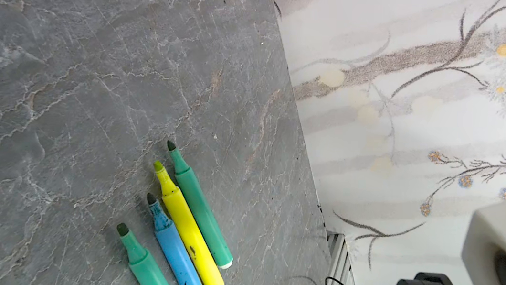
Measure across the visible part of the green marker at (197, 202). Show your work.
Real size: about 12.0 cm
Edge pixels: (168, 140), (228, 267)
Apparent size = sqrt((228 - 168)^2 + (267 - 140)^2) = 140 px
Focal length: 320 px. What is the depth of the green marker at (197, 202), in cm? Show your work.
Depth = focal length * real size / apparent size = 320 * 12.0 / 140 = 27.4 cm
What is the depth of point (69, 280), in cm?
17.8
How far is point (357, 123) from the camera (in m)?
0.628
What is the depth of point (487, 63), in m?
0.516
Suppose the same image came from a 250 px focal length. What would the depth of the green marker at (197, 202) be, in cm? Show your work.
Depth = focal length * real size / apparent size = 250 * 12.0 / 140 = 21.4 cm
